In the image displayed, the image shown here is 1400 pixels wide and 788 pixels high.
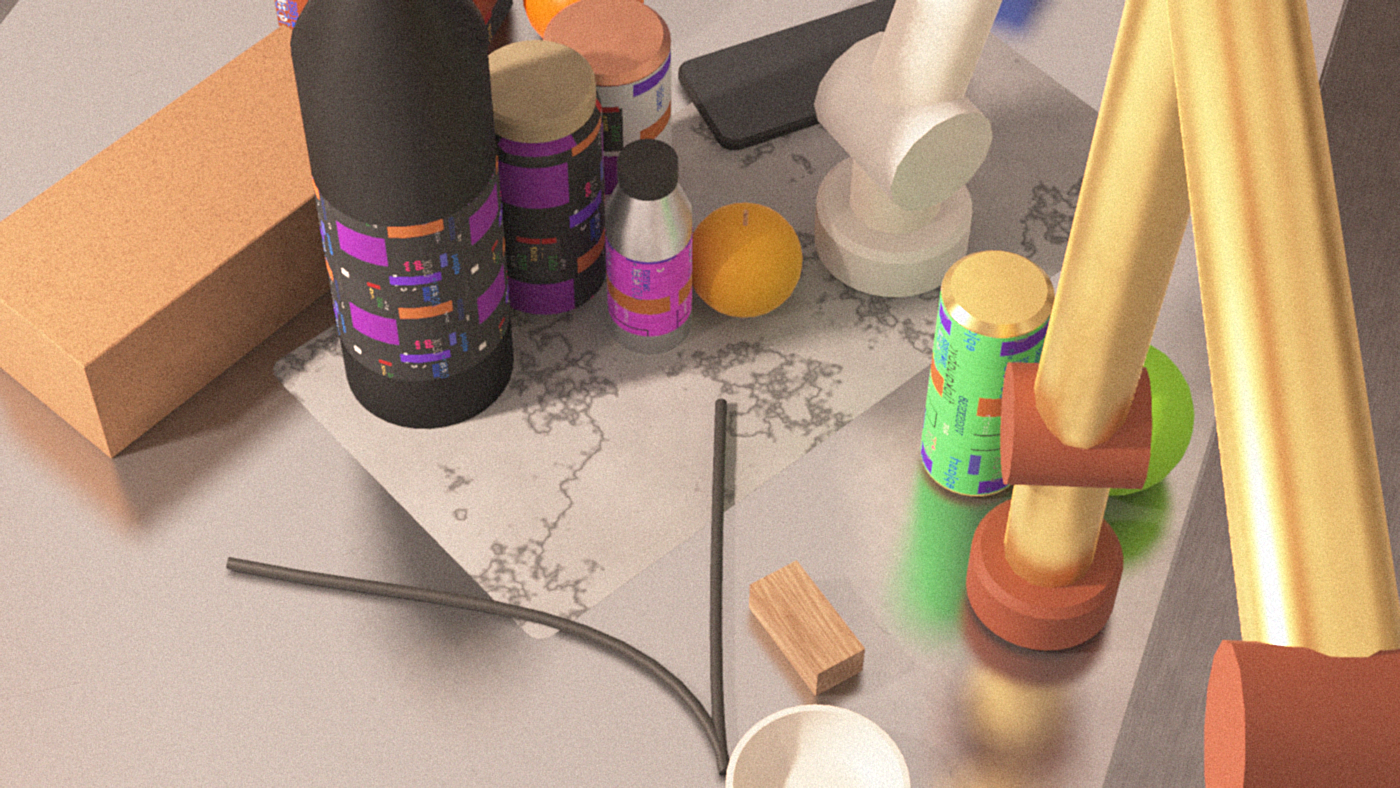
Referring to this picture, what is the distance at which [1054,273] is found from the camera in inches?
52.38

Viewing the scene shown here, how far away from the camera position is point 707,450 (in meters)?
1.256

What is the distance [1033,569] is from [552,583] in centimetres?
23.4

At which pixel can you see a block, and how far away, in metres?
(806, 627), 1.167 metres

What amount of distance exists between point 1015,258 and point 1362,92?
1.577 metres

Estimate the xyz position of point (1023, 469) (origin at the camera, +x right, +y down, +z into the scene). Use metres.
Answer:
(0.142, 0.033, 1.081)

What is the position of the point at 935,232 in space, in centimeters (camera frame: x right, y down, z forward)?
(12.4, -8.5, 130.1)

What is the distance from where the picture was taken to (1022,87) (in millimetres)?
1417

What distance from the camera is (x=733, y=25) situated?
1.447 metres

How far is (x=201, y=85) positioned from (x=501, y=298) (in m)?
0.218

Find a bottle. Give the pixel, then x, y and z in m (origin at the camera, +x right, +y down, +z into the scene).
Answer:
(649,250), at (-0.025, -0.072, 1.229)

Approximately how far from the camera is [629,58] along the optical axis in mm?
1256

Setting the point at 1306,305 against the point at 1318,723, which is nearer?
the point at 1318,723

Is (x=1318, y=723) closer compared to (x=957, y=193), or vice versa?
(x=1318, y=723)

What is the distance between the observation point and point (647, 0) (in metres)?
1.460

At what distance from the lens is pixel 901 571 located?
1211 mm

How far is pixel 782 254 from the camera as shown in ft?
4.182

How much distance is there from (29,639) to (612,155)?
383mm

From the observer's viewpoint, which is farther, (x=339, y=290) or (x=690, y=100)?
(x=690, y=100)
